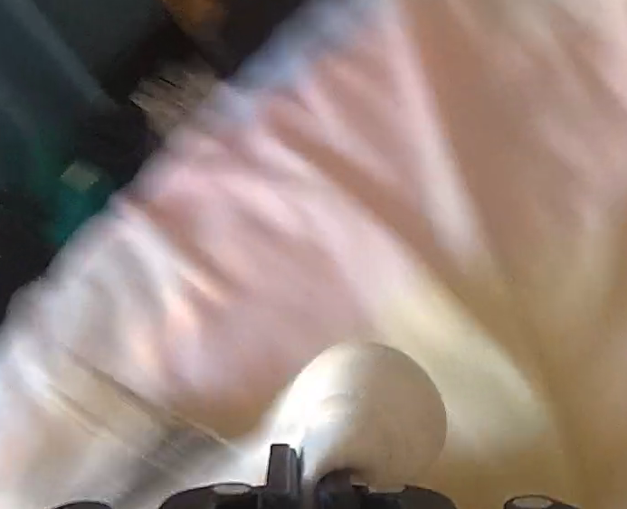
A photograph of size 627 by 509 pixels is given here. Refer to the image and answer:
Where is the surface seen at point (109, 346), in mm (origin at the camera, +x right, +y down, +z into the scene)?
(-116, 52, 370)

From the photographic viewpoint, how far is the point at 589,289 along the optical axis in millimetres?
215

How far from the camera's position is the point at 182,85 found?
1322 millimetres

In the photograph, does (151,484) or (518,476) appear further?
(151,484)

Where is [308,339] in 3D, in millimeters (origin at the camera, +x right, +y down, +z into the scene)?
(-2, 35, 279)

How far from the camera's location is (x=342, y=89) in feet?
1.40

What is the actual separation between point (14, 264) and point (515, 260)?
2.955 feet

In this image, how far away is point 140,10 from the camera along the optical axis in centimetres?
153.3

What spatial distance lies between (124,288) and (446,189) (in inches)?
8.41

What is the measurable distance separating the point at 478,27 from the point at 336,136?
0.12 m

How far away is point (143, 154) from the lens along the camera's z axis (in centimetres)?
107.3

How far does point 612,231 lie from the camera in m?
0.23

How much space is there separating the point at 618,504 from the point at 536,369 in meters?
0.06

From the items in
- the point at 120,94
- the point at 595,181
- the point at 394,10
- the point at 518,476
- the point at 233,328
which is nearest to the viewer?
the point at 518,476

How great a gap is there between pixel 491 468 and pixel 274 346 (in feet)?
0.42

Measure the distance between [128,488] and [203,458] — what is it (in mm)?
45

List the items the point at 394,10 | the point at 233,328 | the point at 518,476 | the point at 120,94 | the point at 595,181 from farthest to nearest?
1. the point at 120,94
2. the point at 394,10
3. the point at 233,328
4. the point at 595,181
5. the point at 518,476

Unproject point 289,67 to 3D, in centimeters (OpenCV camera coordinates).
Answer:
(-1.8, -14.7, 51.4)

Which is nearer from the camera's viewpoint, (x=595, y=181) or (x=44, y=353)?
(x=595, y=181)

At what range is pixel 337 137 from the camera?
38.5 cm

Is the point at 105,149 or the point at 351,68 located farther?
the point at 105,149

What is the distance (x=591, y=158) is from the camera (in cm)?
26.1

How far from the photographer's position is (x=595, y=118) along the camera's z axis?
0.910 feet
